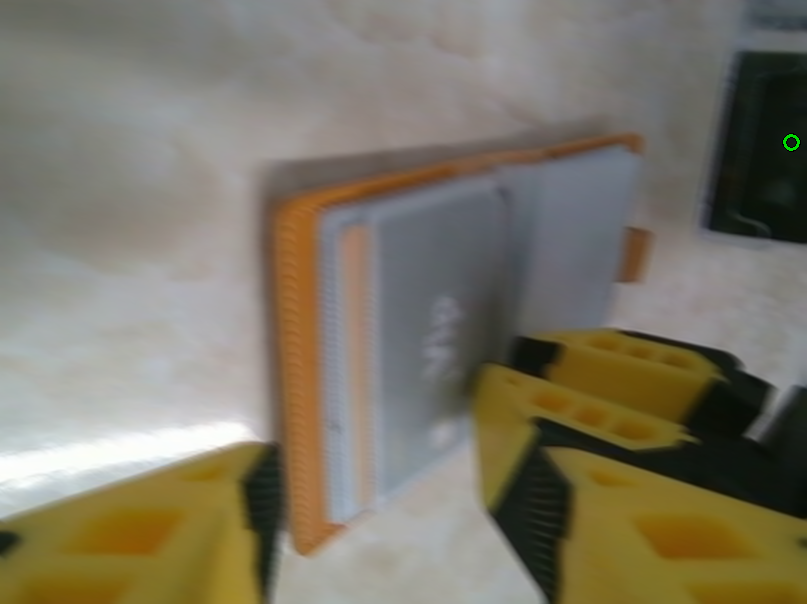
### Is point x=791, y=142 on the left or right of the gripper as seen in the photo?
right

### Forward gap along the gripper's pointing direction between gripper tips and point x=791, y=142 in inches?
about 8.3 inches

